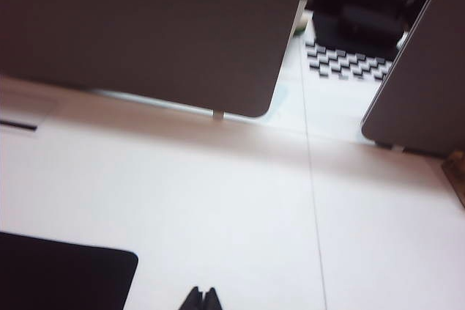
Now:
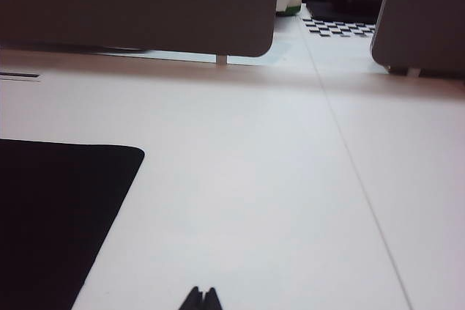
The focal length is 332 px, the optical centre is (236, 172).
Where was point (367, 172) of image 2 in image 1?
[332, 291]
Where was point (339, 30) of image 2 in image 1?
[339, 67]
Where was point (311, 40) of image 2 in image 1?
[309, 82]
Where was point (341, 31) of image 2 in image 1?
[340, 69]
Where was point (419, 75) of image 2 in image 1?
[403, 151]
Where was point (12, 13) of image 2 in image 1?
[9, 49]
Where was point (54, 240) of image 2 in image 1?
out of view
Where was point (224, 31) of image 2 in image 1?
[224, 94]
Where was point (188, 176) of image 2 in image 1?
[176, 289]
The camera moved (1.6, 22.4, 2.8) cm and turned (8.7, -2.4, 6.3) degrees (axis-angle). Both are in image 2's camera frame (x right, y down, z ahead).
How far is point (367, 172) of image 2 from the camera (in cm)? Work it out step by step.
Same point in image 1: (332, 291)
Lens distortion: small
Corrected for the turn = (332, 291) rotated by (-8.7, 2.4, -6.3) degrees = (371, 340)
Parallax in y = 340 − 172 = 168 px
Pixels from centre = 340 − 172 = 168 px
Depth = (focal length × move down − pixels from centre × move ahead) / parallax = (332 × 22.4 − 168 × 2.8) / 168 = (7436.8 − 470.4) / 168 = 6966.4 / 168 = 41.5 cm
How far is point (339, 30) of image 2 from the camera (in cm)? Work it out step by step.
Same point in image 1: (339, 67)
Lens distortion: small
Corrected for the turn = (339, 67) rotated by (-8.7, 2.4, -6.3) degrees = (341, 108)
Parallax in y = 108 − 30 = 78 px
Pixels from centre = 108 − 172 = -64 px
Depth = (focal length × move down − pixels from centre × move ahead) / parallax = (332 × 22.4 − (-64) × 2.8) / 78 = (7436.8 − (-179.2)) / 78 = 7616 / 78 = 97.6 cm
